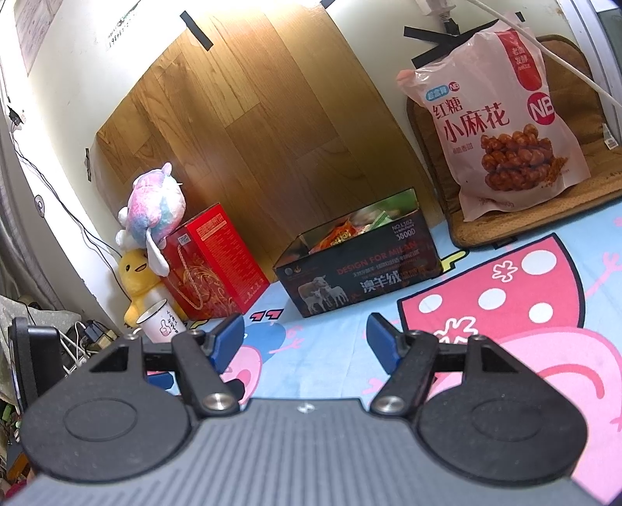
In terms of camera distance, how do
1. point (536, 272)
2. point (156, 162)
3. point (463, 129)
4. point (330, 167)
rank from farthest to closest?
point (156, 162), point (330, 167), point (463, 129), point (536, 272)

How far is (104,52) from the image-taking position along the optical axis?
463mm

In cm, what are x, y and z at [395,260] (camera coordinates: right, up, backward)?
(10.5, -1.1, -32.1)

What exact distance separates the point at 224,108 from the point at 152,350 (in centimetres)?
48.9

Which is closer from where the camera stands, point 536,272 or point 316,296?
point 536,272

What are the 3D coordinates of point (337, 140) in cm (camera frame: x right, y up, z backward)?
(5.1, 17.4, -43.2)

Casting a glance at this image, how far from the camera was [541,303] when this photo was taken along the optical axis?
0.601ft

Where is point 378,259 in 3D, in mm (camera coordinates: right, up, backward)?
(85, -10, -326)

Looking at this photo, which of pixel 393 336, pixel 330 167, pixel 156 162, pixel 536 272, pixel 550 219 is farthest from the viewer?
pixel 156 162

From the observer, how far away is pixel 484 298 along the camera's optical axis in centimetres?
23.5

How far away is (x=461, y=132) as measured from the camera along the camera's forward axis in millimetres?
313

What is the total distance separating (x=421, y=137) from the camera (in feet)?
1.319

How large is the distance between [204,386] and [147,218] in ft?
1.674

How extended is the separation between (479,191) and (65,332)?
112.8 cm

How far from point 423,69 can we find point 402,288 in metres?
0.302

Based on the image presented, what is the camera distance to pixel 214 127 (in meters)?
0.489

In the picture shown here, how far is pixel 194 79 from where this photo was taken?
453 millimetres

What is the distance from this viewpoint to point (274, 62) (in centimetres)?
39.8

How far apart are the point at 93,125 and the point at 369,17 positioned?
2.359ft

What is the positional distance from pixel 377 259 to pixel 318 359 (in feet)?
0.431

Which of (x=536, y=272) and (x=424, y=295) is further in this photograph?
(x=424, y=295)

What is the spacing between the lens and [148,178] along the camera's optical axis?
0.512m
